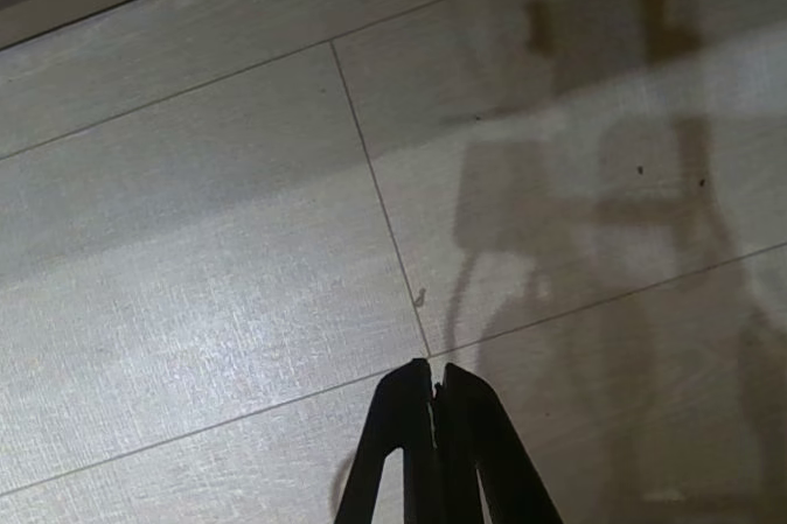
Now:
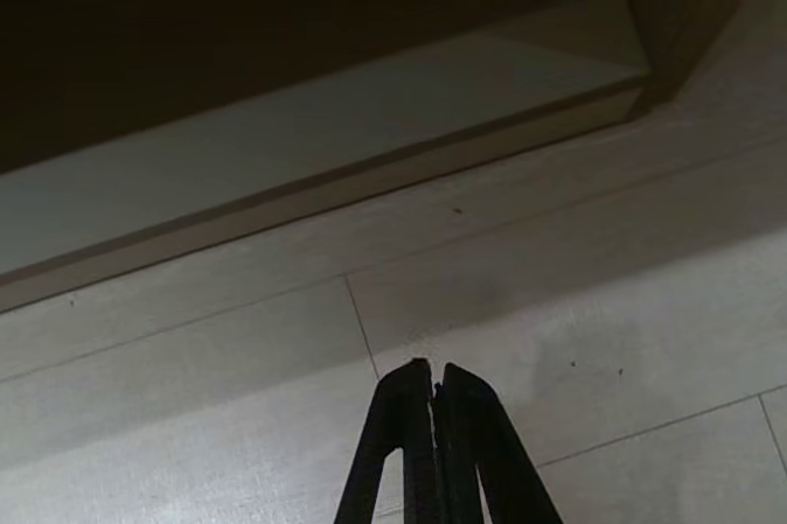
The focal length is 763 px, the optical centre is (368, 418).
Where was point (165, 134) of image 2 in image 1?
out of view
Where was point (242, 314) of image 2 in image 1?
[191, 101]
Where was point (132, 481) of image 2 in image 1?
[70, 331]
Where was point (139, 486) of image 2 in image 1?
[80, 337]
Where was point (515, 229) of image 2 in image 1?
out of view
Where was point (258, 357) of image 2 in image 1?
[218, 164]
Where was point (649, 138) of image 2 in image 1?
out of view
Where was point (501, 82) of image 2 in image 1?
out of view
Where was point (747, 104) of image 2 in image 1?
out of view
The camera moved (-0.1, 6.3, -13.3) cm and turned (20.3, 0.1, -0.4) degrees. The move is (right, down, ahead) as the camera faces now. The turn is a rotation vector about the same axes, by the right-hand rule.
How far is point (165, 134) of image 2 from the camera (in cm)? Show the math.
In image 1: out of view, so can't triangulate
Depth by eye ≈ 54.7 cm
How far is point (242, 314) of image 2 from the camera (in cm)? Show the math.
In image 1: (191, 101)
Lens distortion: small
Without the rotation = (191, 101) rotated by (-20.3, -0.1, 0.4) degrees = (204, 387)
Parallax in y = 387 - 314 = 73 px
Pixels from centre = 387 - 418 = -31 px
Depth = (focal length * move down - pixels from centre * move ahead) / parallax = (763 * 6.3 - (-31) * (-13.3)) / 73 = (4806.9 - 412.3) / 73 = 4394.6 / 73 = 60.2 cm
